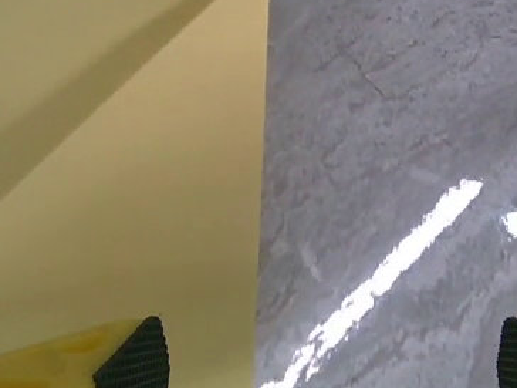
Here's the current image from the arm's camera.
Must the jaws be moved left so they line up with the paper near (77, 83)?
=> yes
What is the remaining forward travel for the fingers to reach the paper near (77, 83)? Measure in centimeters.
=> roughly 2.6 centimeters
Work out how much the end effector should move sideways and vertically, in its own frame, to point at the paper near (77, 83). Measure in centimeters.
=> 4.7 centimeters left, then 3.8 centimeters up
